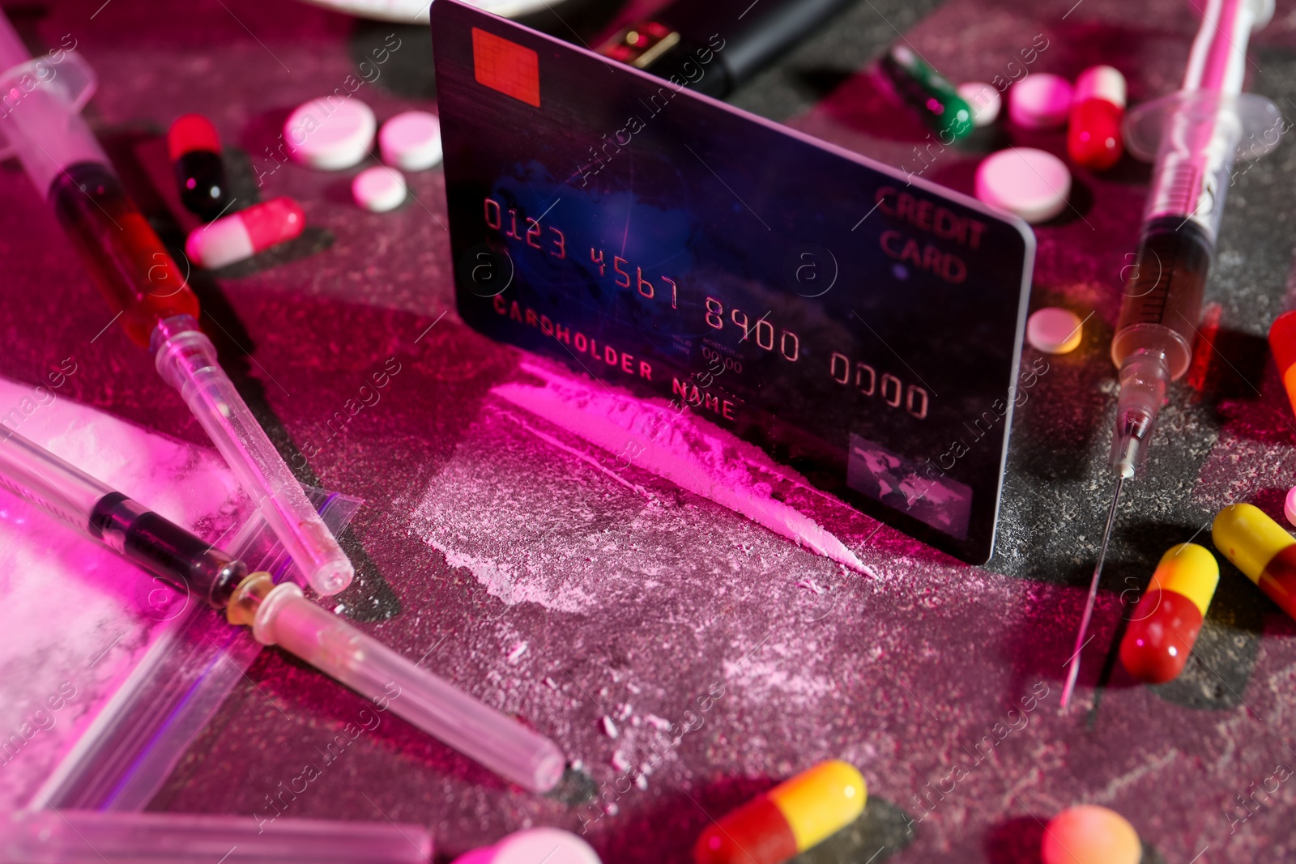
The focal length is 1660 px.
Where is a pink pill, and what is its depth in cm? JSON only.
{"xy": [245, 233], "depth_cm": 28.3}
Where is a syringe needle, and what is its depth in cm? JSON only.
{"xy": [1090, 602], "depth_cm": 23.0}
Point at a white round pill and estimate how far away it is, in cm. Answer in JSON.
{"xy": [1024, 183], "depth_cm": 28.6}
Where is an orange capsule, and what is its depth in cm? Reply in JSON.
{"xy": [1170, 615], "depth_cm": 22.3}
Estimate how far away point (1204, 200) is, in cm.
26.6
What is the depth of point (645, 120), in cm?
22.6
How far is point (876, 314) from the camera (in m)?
0.222
